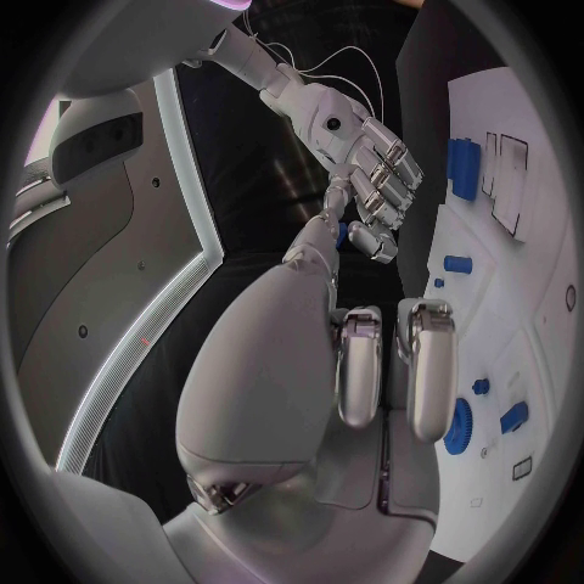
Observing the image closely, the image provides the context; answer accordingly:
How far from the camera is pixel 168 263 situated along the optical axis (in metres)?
1.207

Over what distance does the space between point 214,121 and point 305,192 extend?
899 millimetres

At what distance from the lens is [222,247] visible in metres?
1.659

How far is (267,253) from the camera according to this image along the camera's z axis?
150.3cm

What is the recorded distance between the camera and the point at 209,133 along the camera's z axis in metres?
1.006

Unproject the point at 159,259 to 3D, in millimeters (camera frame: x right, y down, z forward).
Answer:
(-1148, -231, 1135)

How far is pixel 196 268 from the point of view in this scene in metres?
1.430

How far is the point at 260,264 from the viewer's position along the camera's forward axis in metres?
1.411

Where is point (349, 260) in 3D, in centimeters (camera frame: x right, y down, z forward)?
(38.1, -17.1, 104.8)

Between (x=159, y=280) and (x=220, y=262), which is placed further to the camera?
(x=220, y=262)

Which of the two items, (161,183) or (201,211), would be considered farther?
(201,211)

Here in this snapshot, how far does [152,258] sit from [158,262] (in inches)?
2.47

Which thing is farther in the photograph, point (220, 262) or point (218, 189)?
point (220, 262)

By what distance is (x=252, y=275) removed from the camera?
131.2 centimetres

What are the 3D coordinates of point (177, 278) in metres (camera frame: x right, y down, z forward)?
(-1.058, -0.110, 1.282)

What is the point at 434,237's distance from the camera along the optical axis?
22.7 cm

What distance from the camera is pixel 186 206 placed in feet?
4.068

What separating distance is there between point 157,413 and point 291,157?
1497 millimetres

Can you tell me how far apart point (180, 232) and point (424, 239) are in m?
1.664

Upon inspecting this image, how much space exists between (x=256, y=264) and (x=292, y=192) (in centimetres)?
58.8

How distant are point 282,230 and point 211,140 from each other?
35.57 inches

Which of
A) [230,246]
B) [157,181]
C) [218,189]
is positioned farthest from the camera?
[230,246]

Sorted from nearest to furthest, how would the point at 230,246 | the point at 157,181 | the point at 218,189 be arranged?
the point at 157,181 < the point at 218,189 < the point at 230,246
